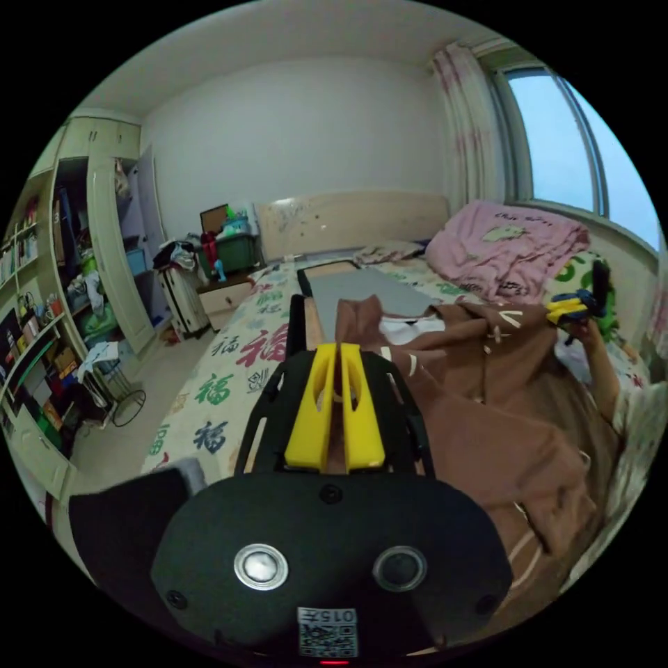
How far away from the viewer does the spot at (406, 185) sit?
6.8 feet.
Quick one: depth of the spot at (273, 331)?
2.6 feet.
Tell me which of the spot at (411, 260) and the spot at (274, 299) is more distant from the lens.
The spot at (411, 260).
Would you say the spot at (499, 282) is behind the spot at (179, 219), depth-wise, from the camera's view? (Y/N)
N.
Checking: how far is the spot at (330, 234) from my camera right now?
7.4 feet.
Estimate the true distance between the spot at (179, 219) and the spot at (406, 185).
10.3 feet.
